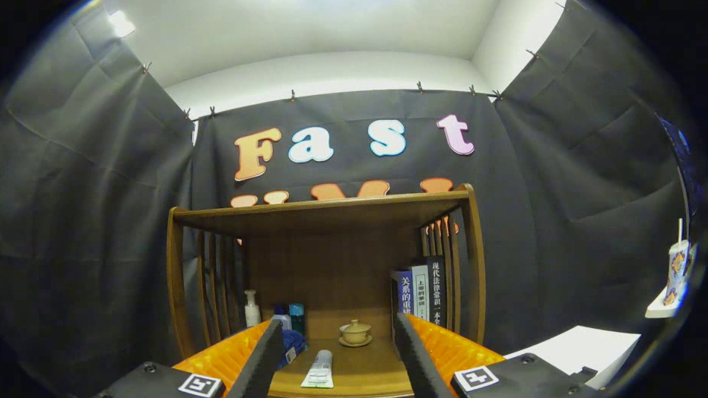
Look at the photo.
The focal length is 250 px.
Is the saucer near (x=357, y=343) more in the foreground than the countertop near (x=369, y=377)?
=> no
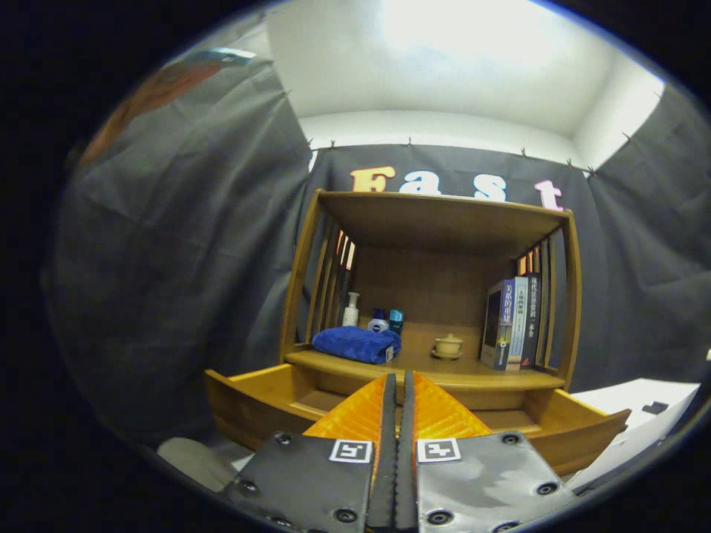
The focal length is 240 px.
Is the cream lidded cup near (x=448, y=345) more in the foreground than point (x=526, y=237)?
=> no
